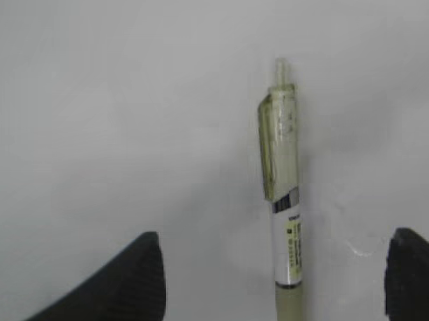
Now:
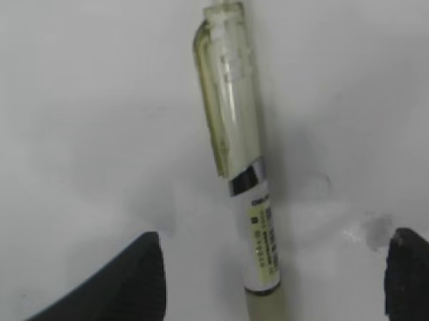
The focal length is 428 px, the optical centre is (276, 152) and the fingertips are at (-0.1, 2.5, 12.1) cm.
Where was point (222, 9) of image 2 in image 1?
[281, 88]
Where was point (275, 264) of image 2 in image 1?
[300, 266]
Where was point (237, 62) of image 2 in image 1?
[287, 122]
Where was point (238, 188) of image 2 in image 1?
[279, 208]
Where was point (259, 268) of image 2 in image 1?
[289, 267]
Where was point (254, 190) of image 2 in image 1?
[291, 209]
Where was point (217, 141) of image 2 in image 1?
[267, 173]
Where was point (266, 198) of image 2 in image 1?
[298, 216]
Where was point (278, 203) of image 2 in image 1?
[305, 224]
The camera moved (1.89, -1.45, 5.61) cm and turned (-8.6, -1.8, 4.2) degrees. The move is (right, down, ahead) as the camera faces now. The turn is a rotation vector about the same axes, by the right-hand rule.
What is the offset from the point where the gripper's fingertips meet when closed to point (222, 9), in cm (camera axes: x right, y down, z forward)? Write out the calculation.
In image 1: (281, 88)
Lens distortion: small
With the camera's turn undone = (281, 88) rotated by (8.6, 1.8, -4.2) degrees = (288, 20)
Disparity in x = 288 - 222 = 66 px
Pixels from centre = 288 - 276 = 12 px
Depth = (focal length · move right - pixels from centre · move ahead) / disparity = (428 · 1.89 - 12 · 5.61) / 66 = (808.92 - 67.32) / 66 = 741.6 / 66 = 11.2 cm
Right of the camera = (x - centre x) · depth / focal length = (222 - 276) · 11.2 / 428 = -1.4 cm
Down from the camera = (y - centre y) · depth / focal length = (9 - 152) · 11.2 / 428 = -3.7 cm
From the fingertips = (right, down, depth) - fingertips = (-1.4, -3.7, 11.2) - (-0.1, 2.5, 12.1) = (-1.3, -6.2, -0.9) cm
If I closed now, would that point be between the fingertips? no
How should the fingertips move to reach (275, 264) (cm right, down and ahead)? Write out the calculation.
In image 1: (300, 266)
Lens distortion: small
With the camera's turn undone = (300, 266) rotated by (8.6, 1.8, -4.2) degrees = (318, 197)
Disparity in y = 197 - 264 = -67 px
Pixels from centre = 197 - 152 = 45 px
Depth = (focal length · move down - pixels from centre · move ahead) / disparity = (428 · (-1.45) - 45 · 5.61) / (-67) = (-620.6 - 252.45) / (-67) = -873.05 / (-67) = 13.0 cm
Right of the camera = (x - centre x) · depth / focal length = (275 - 276) · 13.0 / 428 = 0.0 cm
Down from the camera = (y - centre y) · depth / focal length = (264 - 152) · 13.0 / 428 = 3.4 cm
From the fingertips = (right, down, depth) - fingertips = (0.0, 3.4, 13.0) - (-0.1, 2.5, 12.1) = (0.1, 0.9, 0.9) cm
If I closed now, would that point be between the fingertips? maybe
